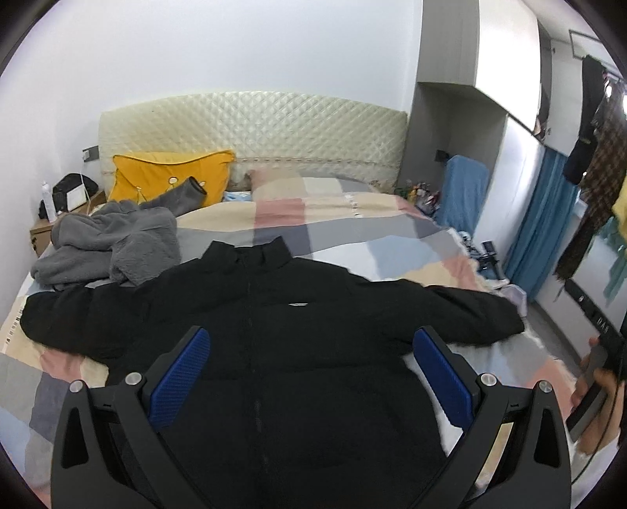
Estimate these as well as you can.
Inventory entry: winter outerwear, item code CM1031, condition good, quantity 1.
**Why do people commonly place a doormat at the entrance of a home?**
A doormat allows people to wipe dirt and moisture from their shoes before entering.

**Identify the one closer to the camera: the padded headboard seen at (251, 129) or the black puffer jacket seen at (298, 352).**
the black puffer jacket

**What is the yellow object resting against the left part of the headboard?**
A pillow

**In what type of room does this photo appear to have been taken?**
A bedroom

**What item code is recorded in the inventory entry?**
CM1031

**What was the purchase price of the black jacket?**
The price of the jacket cannot be determined from the photo.

